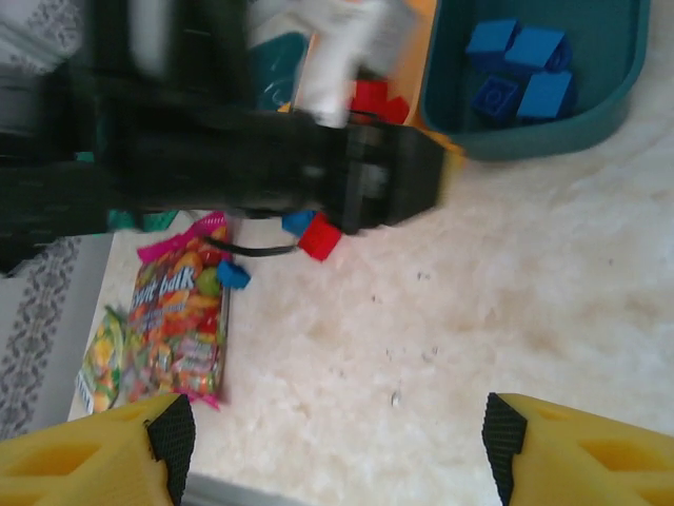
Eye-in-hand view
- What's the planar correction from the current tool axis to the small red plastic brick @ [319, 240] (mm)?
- Left: 18 mm, then down: 108 mm
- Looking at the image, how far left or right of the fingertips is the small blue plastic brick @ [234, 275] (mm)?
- Left: 127 mm
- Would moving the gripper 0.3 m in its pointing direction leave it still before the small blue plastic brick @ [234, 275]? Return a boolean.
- True
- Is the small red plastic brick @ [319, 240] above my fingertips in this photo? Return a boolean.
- True
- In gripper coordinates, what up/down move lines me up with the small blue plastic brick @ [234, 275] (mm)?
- Down: 172 mm
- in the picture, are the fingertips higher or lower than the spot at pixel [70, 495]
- Higher
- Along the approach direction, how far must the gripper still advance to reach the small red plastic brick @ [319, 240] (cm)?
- Approximately 34.5 cm
